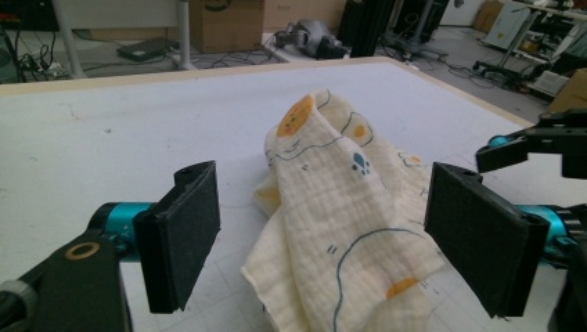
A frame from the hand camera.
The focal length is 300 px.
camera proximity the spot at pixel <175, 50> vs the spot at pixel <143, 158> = spot at pixel <143, 158>
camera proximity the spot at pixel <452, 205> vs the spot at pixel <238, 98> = spot at pixel <452, 205>
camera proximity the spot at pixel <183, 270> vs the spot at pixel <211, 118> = spot at pixel <183, 270>
